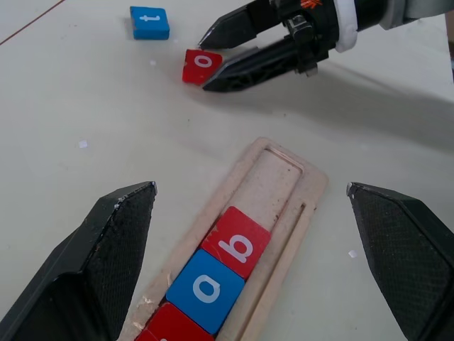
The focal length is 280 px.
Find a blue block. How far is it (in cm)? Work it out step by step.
Position in the image: (207, 288)
Edge pixels: (181, 272), (230, 309)
Size in the image = √((230 - 181)² + (309 - 272)²) = 61 px
Physical size ≈ 3.1 cm
Depth = focal length × physical size / size in the image = 280 × 3.1 / 61 = 14.2 cm
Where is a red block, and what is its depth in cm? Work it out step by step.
Position in the image: (237, 241)
Edge pixels: (215, 225), (259, 257)
Size in the image = √((259 - 215)² + (257 - 225)²) = 54 px
Physical size ≈ 3.0 cm
Depth = focal length × physical size / size in the image = 280 × 3.0 / 54 = 15.6 cm
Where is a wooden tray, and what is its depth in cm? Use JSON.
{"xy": [272, 185], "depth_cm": 18.8}
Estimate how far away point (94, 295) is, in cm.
6.1
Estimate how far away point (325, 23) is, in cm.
18.0
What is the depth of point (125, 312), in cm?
7.6
